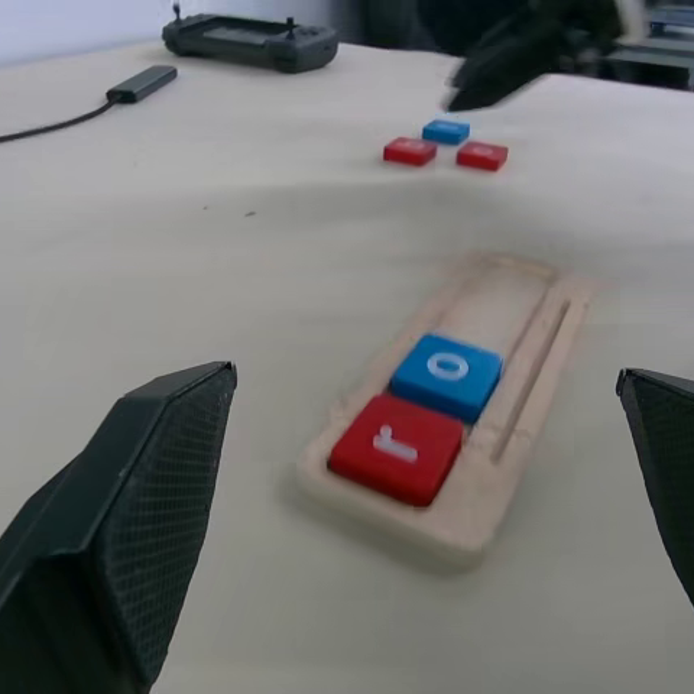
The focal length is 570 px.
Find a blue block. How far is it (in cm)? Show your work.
Pixel: (446, 130)
Opposite edges: (423, 129), (469, 135)
Apparent size = √((469 − 423)² + (135 − 129)²) = 46 px
True size ≈ 3.5 cm
Depth = focal length × true size / apparent size = 570 × 3.5 / 46 = 43.4 cm
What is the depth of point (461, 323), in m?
0.244
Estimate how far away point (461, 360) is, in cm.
20.2
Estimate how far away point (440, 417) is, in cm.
18.3
